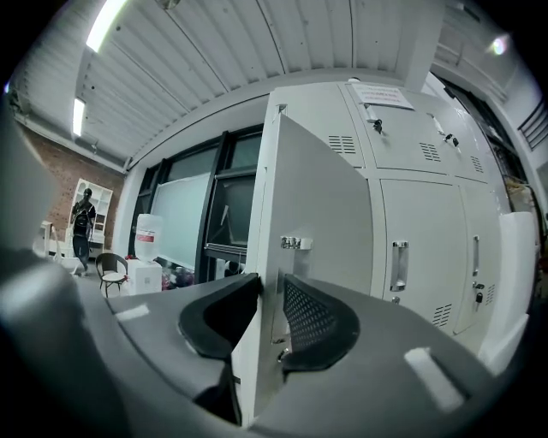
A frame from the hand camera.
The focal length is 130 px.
In this picture, how far from the camera is the spot at pixel (240,150), in inches?
64.3
Find a pale grey sheet-metal locker door. Give the pixel, then the depth in inches.
(318,192), 5.4 inches
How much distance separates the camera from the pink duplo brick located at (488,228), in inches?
not in frame
i need the depth for the small latch fitting located at (293,243)
(Unit: inches)
4.6
